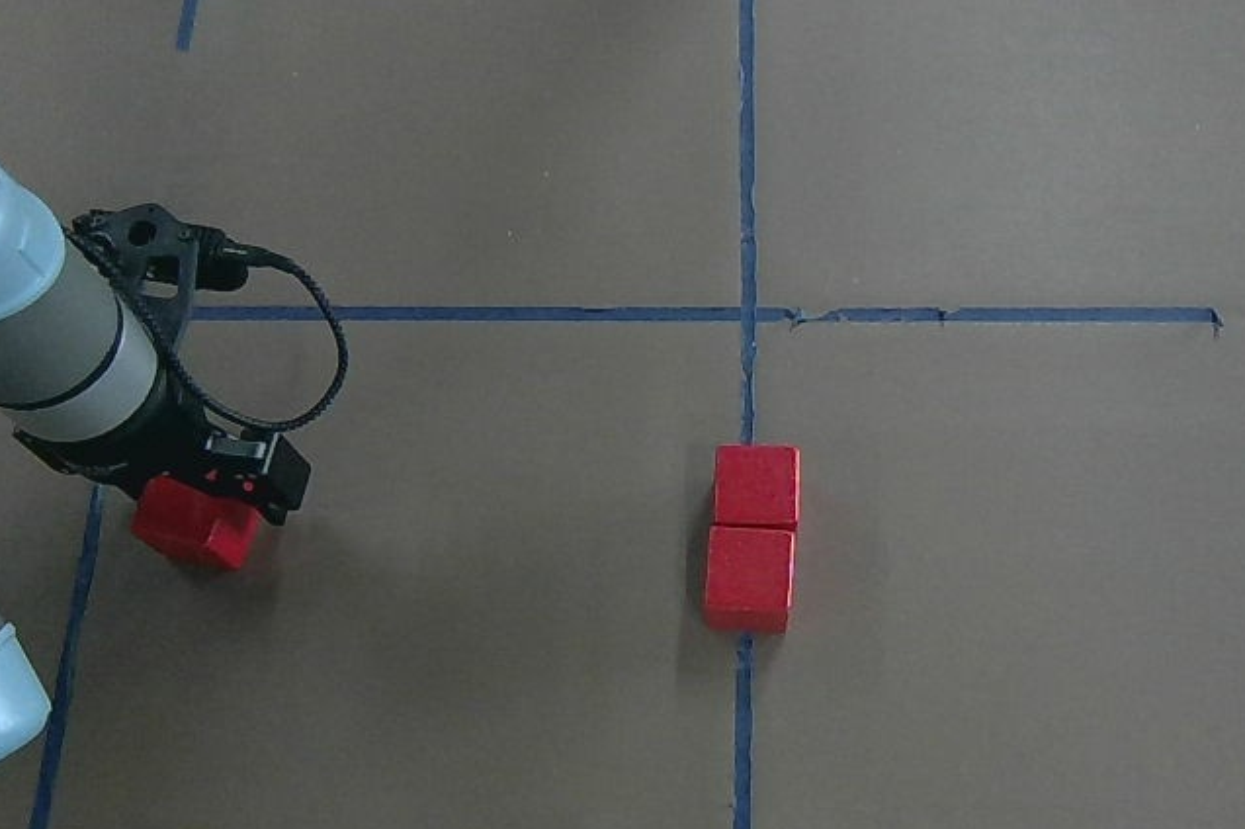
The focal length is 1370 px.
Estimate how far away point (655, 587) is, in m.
0.831
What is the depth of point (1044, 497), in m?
0.855
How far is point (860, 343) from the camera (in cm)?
89.3
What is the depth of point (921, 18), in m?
0.982
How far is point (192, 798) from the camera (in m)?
0.787
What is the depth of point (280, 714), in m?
0.799
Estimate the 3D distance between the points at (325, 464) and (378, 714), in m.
0.165
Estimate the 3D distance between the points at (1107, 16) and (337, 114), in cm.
55.0
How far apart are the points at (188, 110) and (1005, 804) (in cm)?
71.4
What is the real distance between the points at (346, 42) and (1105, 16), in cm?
54.2
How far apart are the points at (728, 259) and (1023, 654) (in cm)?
32.3
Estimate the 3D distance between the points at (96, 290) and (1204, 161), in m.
0.697
